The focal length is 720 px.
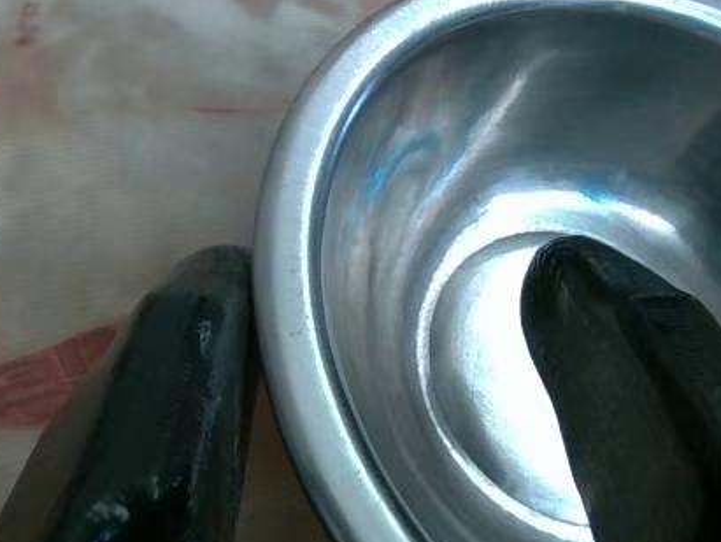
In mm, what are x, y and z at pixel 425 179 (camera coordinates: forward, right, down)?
(134, 12, -17)

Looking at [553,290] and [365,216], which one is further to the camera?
[365,216]

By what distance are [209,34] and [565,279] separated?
10.3 cm

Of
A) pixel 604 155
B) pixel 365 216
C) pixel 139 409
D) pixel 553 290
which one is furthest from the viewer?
pixel 604 155

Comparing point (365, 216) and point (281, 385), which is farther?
point (365, 216)

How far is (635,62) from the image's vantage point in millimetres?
127

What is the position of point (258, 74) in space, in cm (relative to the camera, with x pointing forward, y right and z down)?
(15.2, -2.2, -4.2)

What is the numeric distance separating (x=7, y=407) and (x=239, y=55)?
0.086 meters

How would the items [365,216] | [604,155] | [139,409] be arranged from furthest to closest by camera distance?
[604,155]
[365,216]
[139,409]

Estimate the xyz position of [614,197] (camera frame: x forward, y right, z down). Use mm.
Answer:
(151, 53, -15)

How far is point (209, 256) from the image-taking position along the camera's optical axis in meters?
0.092

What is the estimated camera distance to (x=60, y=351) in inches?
4.65

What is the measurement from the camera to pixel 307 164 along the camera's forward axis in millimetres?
96

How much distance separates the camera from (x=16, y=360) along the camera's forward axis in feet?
0.380

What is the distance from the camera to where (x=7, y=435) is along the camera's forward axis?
0.362 feet

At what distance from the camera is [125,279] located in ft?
0.412

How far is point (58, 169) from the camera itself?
13.3 cm

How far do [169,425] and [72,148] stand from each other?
0.300ft

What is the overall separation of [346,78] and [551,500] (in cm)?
8.0

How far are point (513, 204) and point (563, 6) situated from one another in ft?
0.143

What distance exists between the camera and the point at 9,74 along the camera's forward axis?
0.141 m

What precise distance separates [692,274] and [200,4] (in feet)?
0.399

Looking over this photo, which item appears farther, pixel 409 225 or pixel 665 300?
pixel 409 225
